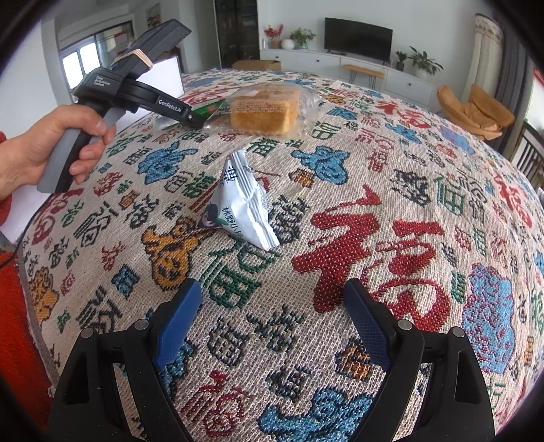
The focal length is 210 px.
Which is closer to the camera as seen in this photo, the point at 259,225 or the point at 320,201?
the point at 259,225

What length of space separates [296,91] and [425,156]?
0.183 m

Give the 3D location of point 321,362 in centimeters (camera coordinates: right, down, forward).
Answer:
(2.7, 7.2, 9.0)

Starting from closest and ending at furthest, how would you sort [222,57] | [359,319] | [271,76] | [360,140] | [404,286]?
[359,319]
[404,286]
[360,140]
[271,76]
[222,57]

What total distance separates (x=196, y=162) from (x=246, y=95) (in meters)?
0.097

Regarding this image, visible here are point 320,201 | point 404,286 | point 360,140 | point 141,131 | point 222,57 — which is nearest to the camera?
point 404,286

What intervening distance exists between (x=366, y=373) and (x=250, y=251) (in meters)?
0.103

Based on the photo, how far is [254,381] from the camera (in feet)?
0.280

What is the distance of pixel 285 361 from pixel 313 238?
8.0 cm

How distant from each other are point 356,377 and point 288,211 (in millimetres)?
119

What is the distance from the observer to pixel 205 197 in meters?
0.168

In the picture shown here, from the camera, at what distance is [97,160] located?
0.534 feet

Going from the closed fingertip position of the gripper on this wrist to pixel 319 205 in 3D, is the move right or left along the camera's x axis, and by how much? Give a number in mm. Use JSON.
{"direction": "right", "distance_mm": 37}

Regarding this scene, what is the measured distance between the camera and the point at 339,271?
123mm

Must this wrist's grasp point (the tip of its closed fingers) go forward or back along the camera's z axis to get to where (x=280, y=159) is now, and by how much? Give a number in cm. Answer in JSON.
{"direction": "forward", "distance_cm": 6.6}

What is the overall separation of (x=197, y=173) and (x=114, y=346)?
167mm

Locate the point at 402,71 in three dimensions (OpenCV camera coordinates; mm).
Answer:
(1580, -1814, 1600)

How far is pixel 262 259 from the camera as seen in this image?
0.428 feet

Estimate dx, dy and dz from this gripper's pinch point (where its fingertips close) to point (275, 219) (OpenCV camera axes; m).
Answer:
(0.003, -0.040, 0.022)

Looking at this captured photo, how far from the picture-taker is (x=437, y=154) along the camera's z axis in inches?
8.29

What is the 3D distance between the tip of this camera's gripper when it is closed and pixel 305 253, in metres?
0.029

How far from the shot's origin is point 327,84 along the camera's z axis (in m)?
0.386

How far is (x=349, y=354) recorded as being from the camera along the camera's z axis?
3.58 inches

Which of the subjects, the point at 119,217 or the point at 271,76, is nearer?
the point at 119,217

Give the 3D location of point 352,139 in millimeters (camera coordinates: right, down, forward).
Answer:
(94, -96, 210)

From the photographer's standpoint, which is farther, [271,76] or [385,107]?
[271,76]

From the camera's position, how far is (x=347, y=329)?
10.0 cm
